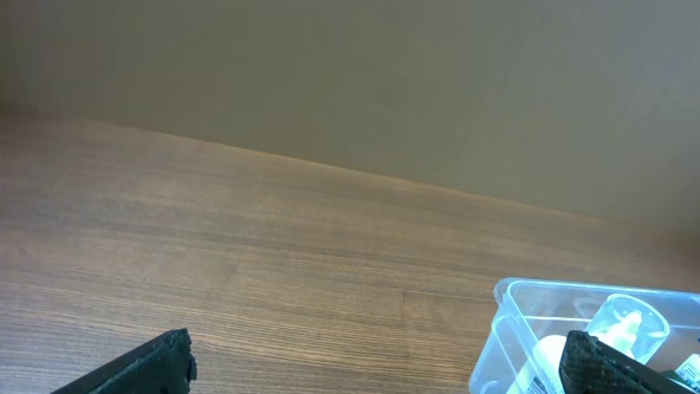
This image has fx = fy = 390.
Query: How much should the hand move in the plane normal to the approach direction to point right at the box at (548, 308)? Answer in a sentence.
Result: It's 5.2in to the right and 5.0in down.
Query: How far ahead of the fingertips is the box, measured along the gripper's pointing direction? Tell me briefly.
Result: 6.6in forward.
